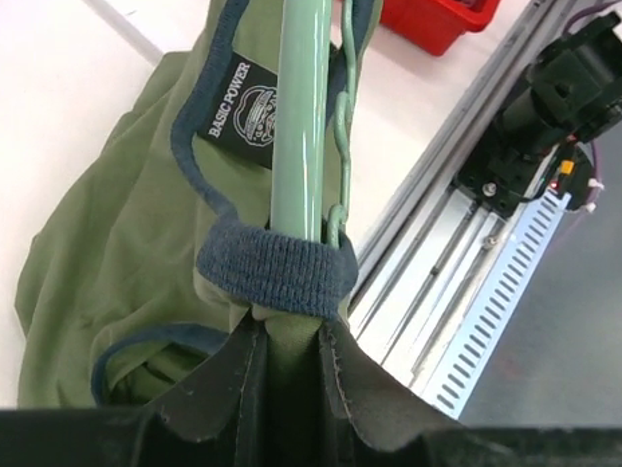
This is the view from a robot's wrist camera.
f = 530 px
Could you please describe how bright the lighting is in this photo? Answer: Bright and fairly even.
How far is the black neck label @ (243, 114) from where the picture was taken, in metres? Answer in JSON. Answer: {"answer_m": 0.216}
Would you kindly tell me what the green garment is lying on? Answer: The green garment is lying on a white surface.
Depth reading at the point at (455, 109), in metres? Answer in JSON. Answer: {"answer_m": 0.576}
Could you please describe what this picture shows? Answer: A dark gripper is at a green garment with dark blue trim and a green hanger-like piece, on a white surface beside metal rails and some black machinery.
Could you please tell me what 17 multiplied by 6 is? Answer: 17 multiplied by 6 is 102.
I want to know how far the point at (319, 129) is from the camera. Report lengths in metres. Answer in JSON. Answer: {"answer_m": 0.121}
